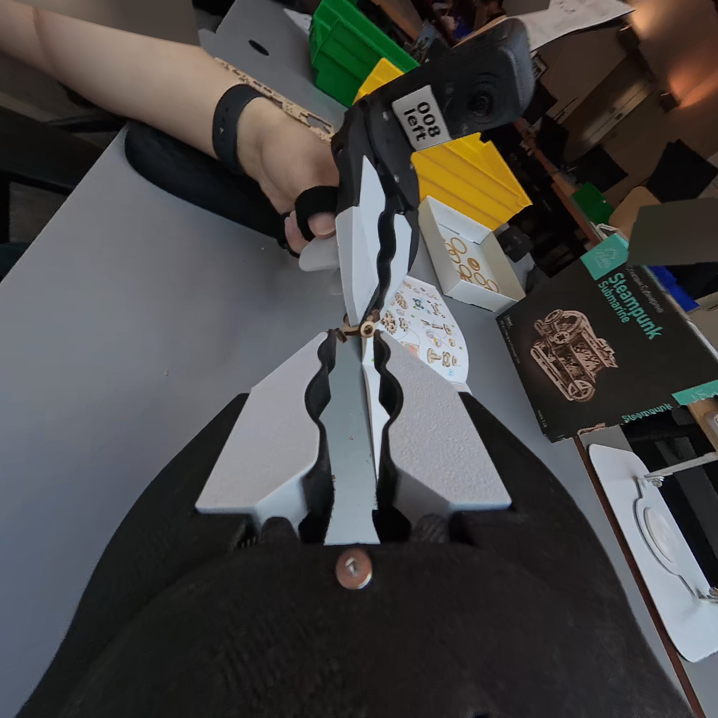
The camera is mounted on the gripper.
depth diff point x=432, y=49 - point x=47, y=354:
730mm
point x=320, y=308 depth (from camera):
294mm
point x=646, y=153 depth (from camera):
4420mm
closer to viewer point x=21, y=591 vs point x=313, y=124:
point x=21, y=591
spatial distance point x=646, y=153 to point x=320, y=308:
6624mm
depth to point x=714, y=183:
1376mm
